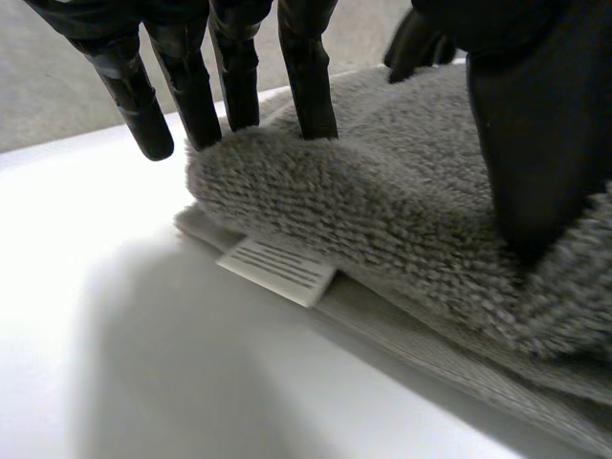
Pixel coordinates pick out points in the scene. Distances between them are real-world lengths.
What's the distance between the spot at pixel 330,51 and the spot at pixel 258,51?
roughly 17 centimetres
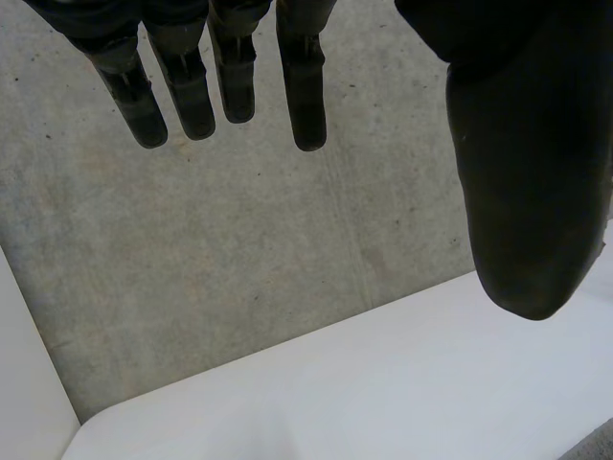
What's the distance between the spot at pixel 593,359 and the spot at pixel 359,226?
roughly 41 centimetres
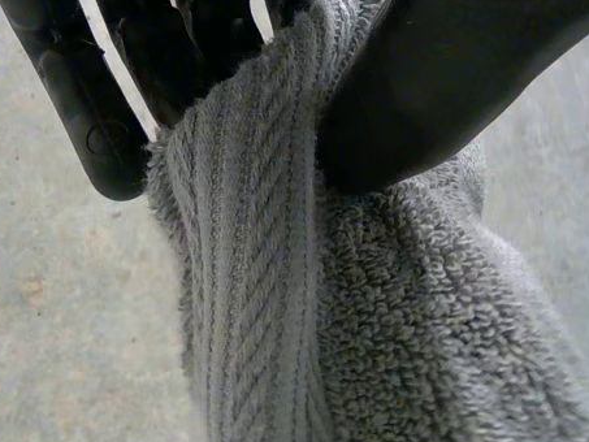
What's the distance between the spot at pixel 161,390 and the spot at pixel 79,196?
roughly 28 centimetres
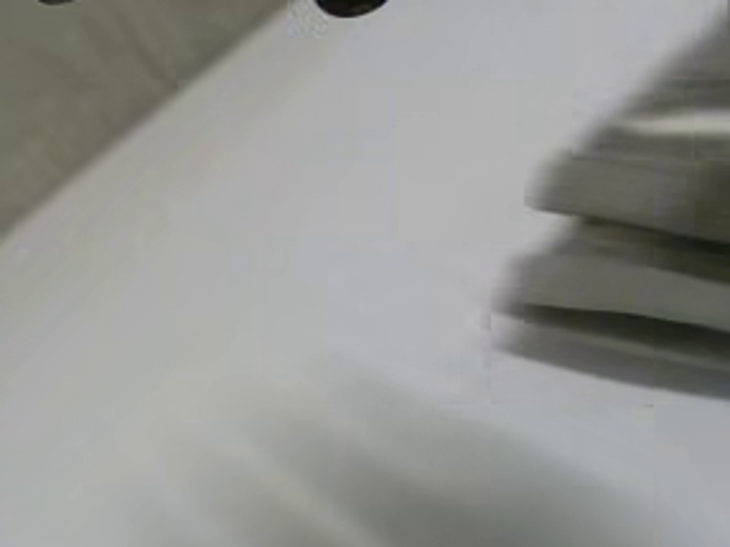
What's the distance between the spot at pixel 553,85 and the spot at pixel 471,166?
roughly 5 centimetres
